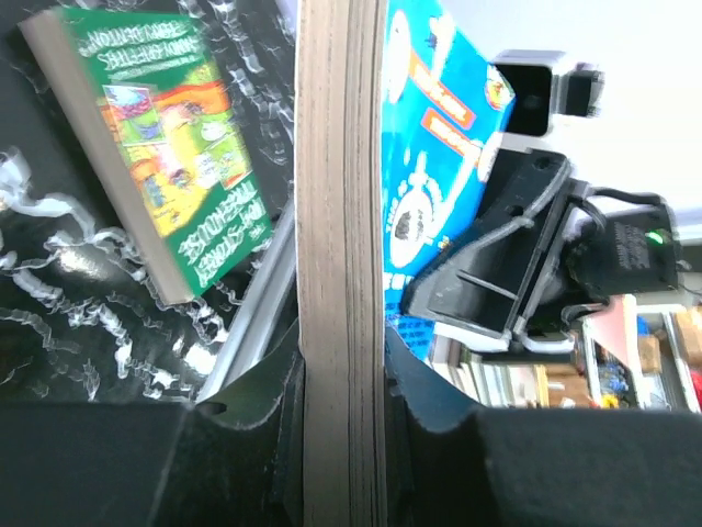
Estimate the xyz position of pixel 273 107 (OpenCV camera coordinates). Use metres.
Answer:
(-0.088, -0.179, 0.476)

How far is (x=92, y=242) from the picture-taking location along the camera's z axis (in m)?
0.277

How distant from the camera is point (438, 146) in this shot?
0.501 ft

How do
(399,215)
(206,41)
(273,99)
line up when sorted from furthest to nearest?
(273,99) → (206,41) → (399,215)

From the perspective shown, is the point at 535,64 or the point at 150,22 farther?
the point at 150,22

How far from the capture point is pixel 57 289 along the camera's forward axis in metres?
0.255

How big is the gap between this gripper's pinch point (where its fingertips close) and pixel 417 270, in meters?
0.042

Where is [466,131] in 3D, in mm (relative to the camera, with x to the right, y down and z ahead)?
(44, -52, 163)

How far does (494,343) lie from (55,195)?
0.886 ft

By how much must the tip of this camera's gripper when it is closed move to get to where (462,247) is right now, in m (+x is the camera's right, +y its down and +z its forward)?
(0.050, -0.028, 0.039)

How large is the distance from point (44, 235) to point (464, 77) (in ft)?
0.816

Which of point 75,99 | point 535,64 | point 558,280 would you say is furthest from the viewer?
point 558,280

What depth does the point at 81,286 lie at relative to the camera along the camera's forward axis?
26.8 cm

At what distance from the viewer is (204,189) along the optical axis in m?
0.338

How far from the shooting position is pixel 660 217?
25.9 cm

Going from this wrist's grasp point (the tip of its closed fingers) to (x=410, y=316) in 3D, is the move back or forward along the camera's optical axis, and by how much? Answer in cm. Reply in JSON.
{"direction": "forward", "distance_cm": 2.9}

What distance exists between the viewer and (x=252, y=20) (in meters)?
0.454

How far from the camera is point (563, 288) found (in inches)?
12.44

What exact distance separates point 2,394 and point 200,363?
13.9cm

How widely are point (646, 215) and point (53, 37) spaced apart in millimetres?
375

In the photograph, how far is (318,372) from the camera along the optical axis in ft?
0.318

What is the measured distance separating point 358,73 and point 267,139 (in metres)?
0.392

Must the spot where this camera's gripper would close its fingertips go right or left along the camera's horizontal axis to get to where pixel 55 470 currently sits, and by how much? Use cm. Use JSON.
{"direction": "left", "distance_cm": 1.9}

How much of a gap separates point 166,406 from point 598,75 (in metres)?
0.272

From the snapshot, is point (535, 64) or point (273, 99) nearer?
point (535, 64)

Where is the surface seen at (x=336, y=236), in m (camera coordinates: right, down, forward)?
(-0.004, -0.007, 0.095)

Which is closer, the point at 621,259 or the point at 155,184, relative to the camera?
the point at 621,259
